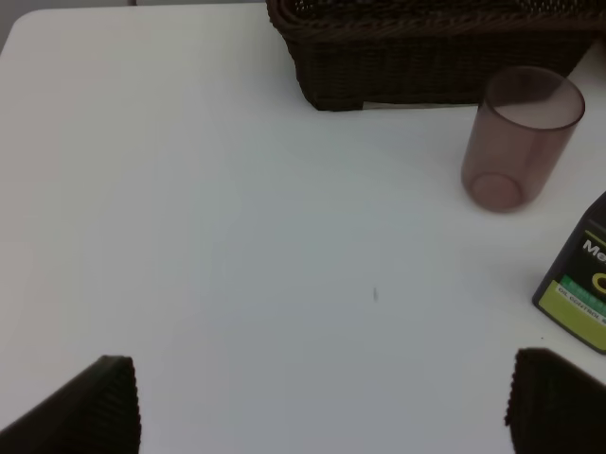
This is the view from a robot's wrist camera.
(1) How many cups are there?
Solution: One cup.
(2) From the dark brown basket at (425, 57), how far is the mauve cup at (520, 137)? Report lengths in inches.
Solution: roughly 5 inches
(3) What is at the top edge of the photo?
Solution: It is a dark brown woven basket.
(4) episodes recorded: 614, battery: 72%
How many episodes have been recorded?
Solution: 614 episodes have been recorded.
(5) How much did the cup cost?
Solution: The photo can't show what the cup cost.
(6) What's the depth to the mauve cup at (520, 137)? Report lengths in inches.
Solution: Somewhere near 16 inches.
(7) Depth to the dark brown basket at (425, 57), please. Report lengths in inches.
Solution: That's 20 inches.
